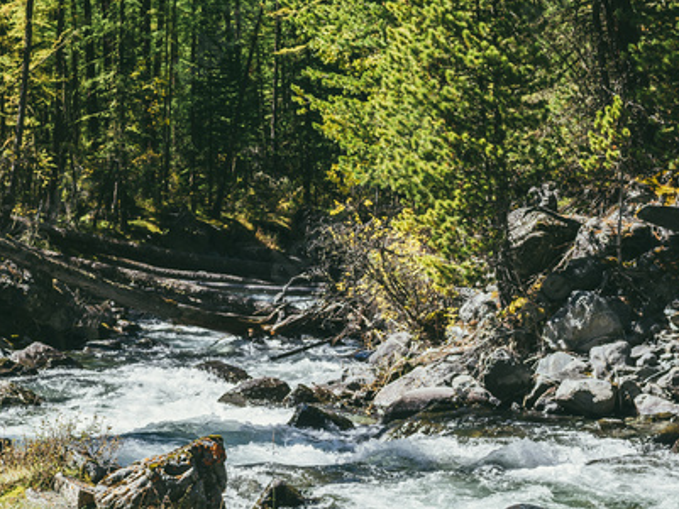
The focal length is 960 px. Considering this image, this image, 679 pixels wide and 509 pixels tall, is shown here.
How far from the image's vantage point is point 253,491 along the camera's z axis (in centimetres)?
1119

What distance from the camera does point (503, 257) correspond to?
17.4 meters

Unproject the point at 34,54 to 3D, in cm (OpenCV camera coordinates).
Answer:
(-836, -553, 2557)

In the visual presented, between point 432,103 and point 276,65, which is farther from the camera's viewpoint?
point 276,65

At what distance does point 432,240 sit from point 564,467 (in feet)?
16.4

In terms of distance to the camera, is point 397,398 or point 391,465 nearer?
point 391,465

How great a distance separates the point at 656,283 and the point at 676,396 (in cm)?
238

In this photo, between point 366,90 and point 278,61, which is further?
point 278,61

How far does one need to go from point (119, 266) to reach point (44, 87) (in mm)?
6441

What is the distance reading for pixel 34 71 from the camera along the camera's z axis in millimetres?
26986

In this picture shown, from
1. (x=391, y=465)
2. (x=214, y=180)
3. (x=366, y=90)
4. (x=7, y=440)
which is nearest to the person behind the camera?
(x=7, y=440)

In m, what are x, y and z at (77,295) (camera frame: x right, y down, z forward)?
(-6.40, 0.99, 22.85)

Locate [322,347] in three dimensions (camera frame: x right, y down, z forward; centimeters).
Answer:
(-45, 215, 2251)

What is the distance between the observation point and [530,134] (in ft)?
55.4

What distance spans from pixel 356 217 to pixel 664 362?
25.1ft

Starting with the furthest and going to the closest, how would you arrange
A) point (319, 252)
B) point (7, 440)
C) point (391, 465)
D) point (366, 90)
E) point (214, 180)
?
point (214, 180), point (319, 252), point (366, 90), point (391, 465), point (7, 440)

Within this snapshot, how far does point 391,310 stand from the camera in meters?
19.5

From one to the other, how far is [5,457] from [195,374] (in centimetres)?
911

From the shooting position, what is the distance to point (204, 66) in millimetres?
39027

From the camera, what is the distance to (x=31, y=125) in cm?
2803

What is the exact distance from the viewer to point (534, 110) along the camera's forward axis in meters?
16.9

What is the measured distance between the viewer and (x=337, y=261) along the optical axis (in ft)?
82.7

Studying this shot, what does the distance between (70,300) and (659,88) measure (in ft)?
43.3
